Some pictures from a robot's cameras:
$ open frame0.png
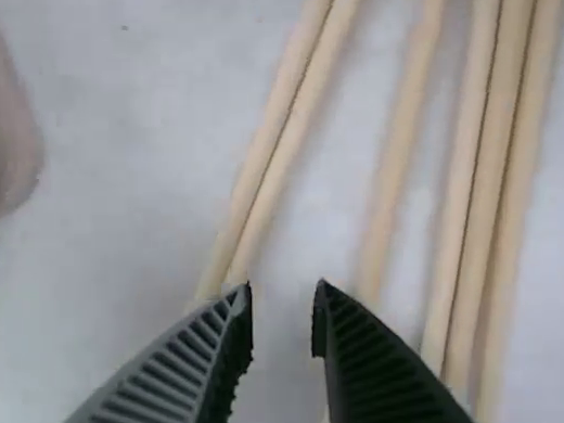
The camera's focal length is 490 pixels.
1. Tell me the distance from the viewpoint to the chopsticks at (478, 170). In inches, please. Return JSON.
{"answer_in": 4.3}
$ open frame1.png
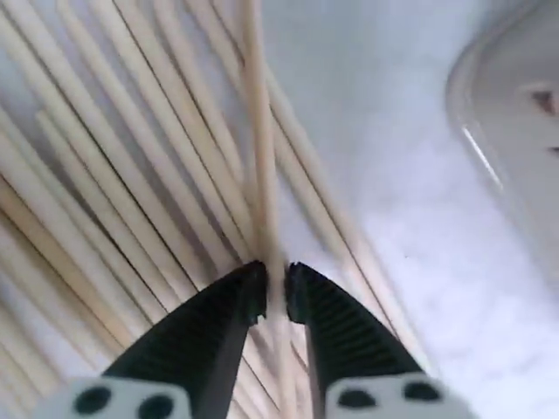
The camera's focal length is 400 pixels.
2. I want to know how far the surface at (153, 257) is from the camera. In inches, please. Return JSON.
{"answer_in": 5.1}
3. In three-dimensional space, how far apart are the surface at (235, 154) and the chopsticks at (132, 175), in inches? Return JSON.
{"answer_in": 1.3}
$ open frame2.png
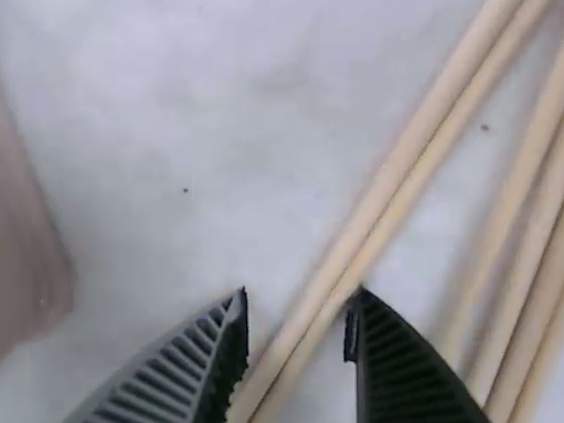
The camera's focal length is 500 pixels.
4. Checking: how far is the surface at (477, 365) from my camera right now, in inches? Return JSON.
{"answer_in": 5.1}
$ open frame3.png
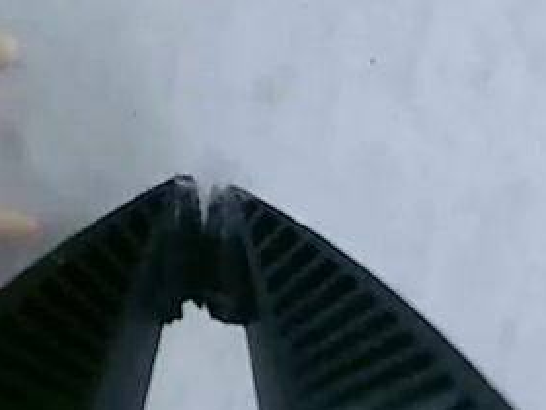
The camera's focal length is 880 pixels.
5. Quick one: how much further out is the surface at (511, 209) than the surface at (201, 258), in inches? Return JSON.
{"answer_in": 1.2}
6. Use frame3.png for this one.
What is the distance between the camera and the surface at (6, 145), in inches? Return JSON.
{"answer_in": 5.2}
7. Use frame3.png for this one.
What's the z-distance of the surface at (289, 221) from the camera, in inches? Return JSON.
{"answer_in": 4.8}
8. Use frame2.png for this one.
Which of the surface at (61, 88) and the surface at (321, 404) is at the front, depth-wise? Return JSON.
{"answer": "surface at (61, 88)"}
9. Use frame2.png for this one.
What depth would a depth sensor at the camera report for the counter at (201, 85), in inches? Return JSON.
{"answer_in": 4.2}
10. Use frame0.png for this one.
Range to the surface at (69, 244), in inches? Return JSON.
{"answer_in": 5.2}
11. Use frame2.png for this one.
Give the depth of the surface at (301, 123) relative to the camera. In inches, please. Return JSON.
{"answer_in": 4.3}
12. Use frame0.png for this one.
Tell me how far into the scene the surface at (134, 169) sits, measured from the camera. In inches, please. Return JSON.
{"answer_in": 4.8}
